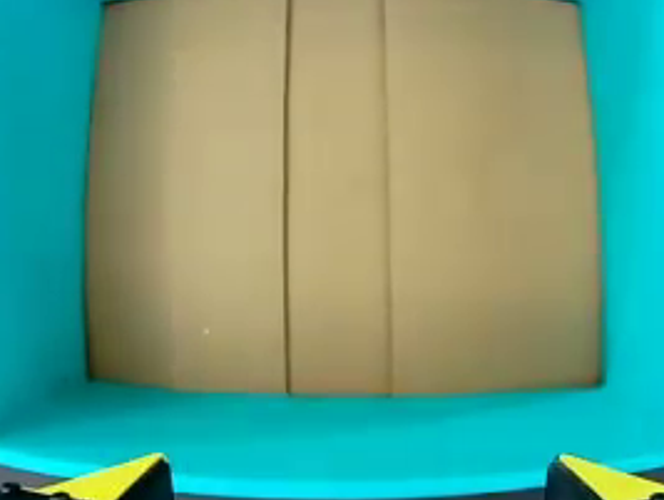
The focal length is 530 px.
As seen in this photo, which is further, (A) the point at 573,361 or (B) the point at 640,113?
(A) the point at 573,361

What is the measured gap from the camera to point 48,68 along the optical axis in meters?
0.29

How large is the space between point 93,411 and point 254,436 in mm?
105

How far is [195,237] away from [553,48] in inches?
10.99

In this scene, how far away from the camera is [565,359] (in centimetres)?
32.4

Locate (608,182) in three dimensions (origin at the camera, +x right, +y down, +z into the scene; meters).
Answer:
(0.182, -0.046, 0.313)

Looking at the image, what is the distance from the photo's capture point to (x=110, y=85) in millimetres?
345

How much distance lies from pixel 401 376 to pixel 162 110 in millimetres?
240

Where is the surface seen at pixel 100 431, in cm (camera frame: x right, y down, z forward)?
(-12.3, 9.4, 24.6)

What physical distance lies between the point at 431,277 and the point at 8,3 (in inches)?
12.17

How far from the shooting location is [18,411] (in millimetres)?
250

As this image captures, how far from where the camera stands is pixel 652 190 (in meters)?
0.25

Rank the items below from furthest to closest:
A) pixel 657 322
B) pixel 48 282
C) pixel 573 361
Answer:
pixel 573 361 → pixel 48 282 → pixel 657 322

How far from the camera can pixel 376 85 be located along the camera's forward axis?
0.33 metres

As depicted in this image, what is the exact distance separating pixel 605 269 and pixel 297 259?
20.6 centimetres

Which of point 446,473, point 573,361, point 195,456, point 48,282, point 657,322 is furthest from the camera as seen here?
point 573,361

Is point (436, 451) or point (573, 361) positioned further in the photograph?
point (573, 361)

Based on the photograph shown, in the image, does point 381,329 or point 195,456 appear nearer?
point 195,456

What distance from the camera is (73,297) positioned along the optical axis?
32.8 centimetres

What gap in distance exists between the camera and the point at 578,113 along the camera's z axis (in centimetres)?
32.8

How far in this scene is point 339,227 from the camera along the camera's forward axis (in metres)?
0.33

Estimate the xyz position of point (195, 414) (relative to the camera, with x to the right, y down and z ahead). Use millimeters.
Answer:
(-80, 94, 287)

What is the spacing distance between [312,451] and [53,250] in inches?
8.14
